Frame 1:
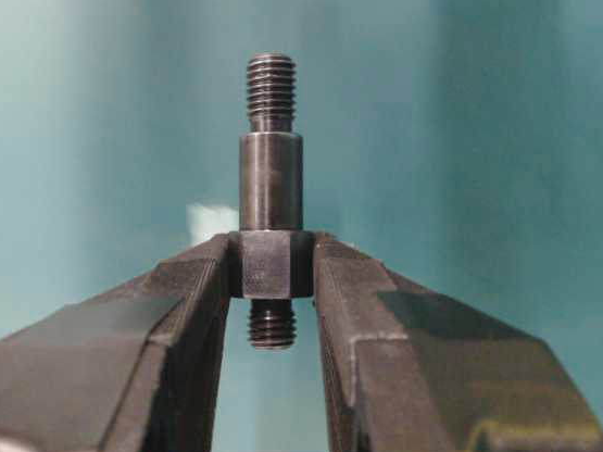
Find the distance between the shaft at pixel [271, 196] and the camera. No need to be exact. Roughly 15 centimetres.
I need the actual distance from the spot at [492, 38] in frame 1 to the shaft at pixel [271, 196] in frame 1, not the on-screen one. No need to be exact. Roughly 10 centimetres.
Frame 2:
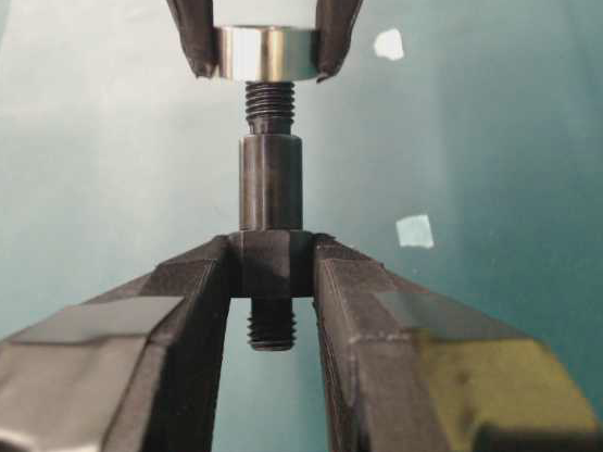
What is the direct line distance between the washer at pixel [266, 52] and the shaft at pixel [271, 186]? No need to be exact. Roughly 3 centimetres.
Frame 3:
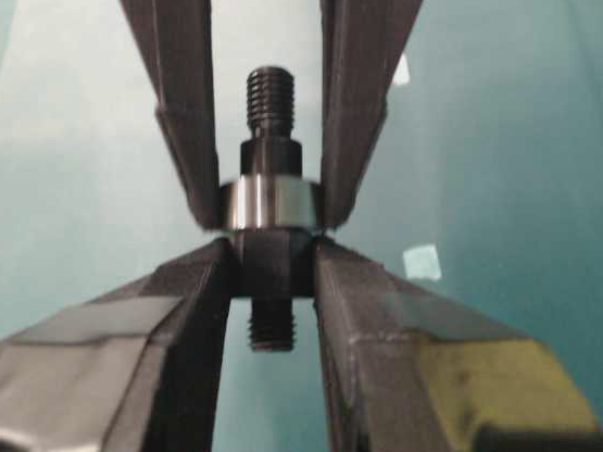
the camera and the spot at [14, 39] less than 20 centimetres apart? No.
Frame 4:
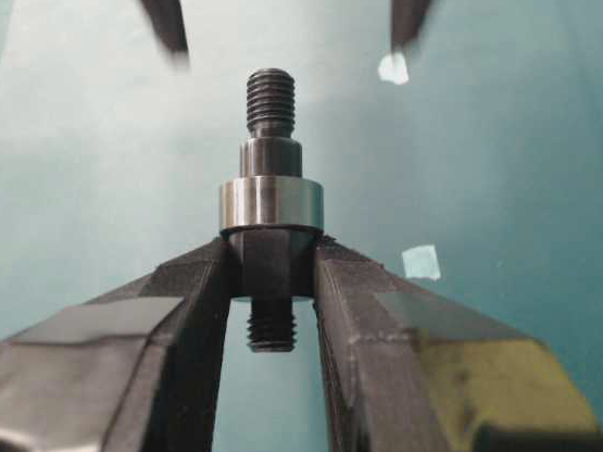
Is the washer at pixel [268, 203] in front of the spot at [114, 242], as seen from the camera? Yes.
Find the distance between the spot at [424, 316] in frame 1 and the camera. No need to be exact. Roughly 9 centimetres.
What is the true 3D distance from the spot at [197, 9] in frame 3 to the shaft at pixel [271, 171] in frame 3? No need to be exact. Roughly 4 centimetres.
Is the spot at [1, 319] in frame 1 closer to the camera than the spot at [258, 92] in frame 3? No.
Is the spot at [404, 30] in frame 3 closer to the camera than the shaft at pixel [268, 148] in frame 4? Yes.
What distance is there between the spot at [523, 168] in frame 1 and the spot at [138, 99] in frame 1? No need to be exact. Roughly 11 centimetres.
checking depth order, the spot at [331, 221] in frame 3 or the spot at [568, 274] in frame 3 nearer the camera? The spot at [331, 221] in frame 3.
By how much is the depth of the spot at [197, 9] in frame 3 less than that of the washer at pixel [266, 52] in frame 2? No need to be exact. 3 centimetres.
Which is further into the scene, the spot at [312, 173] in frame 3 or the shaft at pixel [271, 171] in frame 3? The spot at [312, 173] in frame 3.
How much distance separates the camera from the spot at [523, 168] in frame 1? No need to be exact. Roughly 21 centimetres.
